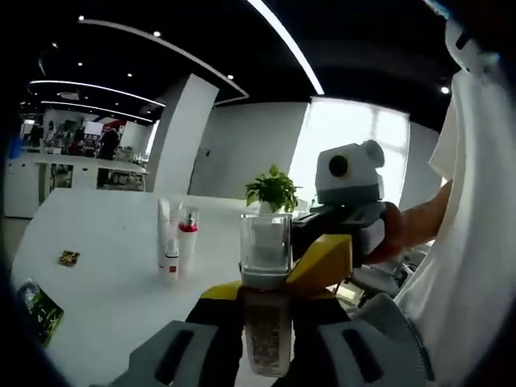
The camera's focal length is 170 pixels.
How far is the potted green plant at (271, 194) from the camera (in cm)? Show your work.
True size ≈ 27.0 cm
Opposite edges: (260, 204), (291, 180)
Size in pixels = √((291 - 260)² + (204 - 180)²) = 39 px
Distance = focal length × true size / size in pixels = 170 × 27.0 / 39 = 117.7 cm
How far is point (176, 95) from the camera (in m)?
2.095
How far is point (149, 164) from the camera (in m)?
2.326
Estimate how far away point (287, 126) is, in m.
2.625
